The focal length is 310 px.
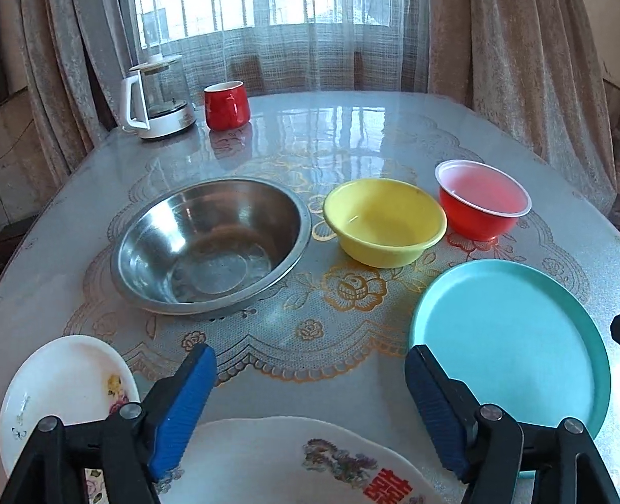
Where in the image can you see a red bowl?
(483, 201)

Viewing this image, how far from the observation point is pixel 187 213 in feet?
0.99

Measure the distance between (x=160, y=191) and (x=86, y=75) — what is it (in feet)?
2.44

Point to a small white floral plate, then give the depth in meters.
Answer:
[63, 391], 0.185 meters

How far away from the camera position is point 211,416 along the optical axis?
185 mm

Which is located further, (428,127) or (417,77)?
(417,77)

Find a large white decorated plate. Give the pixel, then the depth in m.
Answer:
(292, 498), 0.137 m

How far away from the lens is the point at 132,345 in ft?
0.74

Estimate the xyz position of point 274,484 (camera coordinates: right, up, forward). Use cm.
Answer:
(-2.0, -13.0, 13.9)

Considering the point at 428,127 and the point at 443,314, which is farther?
the point at 428,127

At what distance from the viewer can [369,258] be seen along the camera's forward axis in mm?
268

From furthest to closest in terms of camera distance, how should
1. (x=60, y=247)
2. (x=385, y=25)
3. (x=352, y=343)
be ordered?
(x=385, y=25) → (x=60, y=247) → (x=352, y=343)

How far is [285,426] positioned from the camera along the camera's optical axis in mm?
148

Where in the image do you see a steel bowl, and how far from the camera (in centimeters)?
(211,244), 31.1 centimeters

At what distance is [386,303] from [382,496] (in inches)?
6.28

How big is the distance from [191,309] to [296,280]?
0.362ft

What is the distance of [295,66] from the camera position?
3.042 feet

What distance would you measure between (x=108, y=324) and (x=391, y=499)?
0.27 m

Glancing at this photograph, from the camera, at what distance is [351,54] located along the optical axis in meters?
0.94

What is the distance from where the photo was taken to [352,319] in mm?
245

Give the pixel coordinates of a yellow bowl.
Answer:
(383, 226)

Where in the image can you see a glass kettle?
(157, 99)

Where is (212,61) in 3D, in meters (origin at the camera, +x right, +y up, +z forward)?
(-0.325, 0.645, 0.873)
